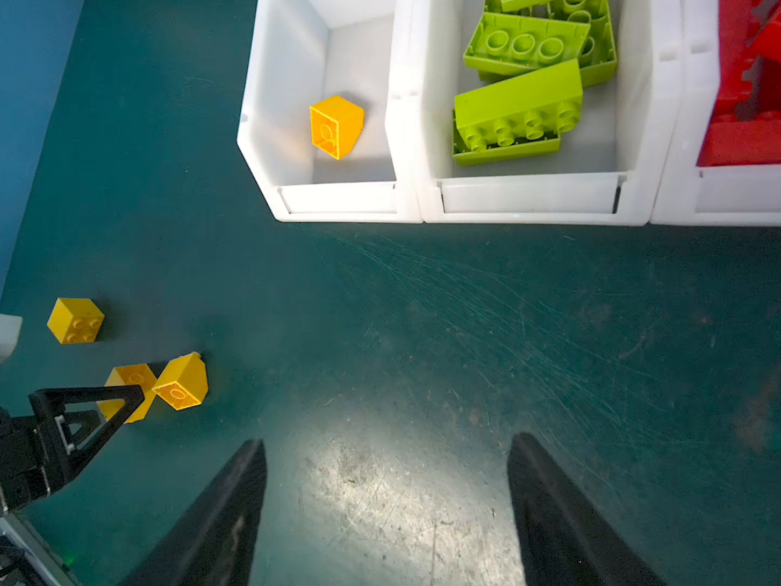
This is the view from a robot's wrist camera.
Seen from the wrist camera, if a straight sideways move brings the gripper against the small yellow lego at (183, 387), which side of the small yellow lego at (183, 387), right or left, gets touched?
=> Right.
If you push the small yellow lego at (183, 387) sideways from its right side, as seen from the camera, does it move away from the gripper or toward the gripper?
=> Away from the gripper.
